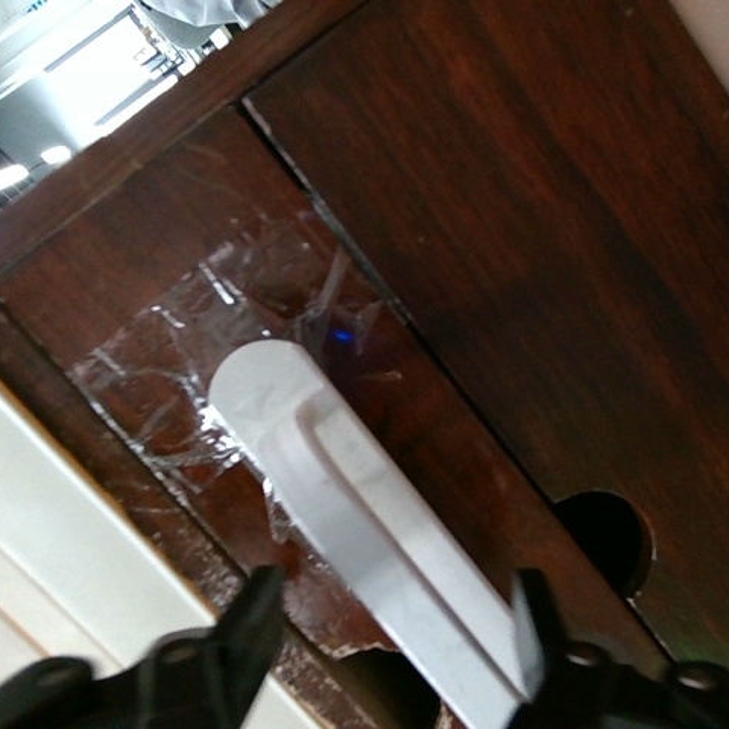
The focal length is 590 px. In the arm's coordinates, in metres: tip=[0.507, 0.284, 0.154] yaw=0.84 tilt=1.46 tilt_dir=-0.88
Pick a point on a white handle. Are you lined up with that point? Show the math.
White handle: at (356, 503)
Going straight down, the gripper lands at: (422, 535)
Offset right in the picture ≈ -0.020 m
Offset up in the picture ≈ 0.016 m
Picture right, in the arm's axes = (cos(yaw), sin(yaw)) = (cos(0.84), sin(0.84)) = (0.667, 0.745)
Picture up, in the arm's axes = (-sin(yaw), cos(yaw)) = (-0.745, 0.667)
Move = offset right × picture right + offset up × picture up = -0.020 × (0.667, 0.745) + 0.016 × (-0.745, 0.667) = (-0.025, -0.004) m
Target = tip + move = (0.507, 0.284) + (-0.025, -0.004) = (0.482, 0.280) m
Distance to move = √((-0.025)² + (-0.004)²) = 0.025 m
Lined up (within 0.02 m)? 0.025 ≥ 0.02, so no
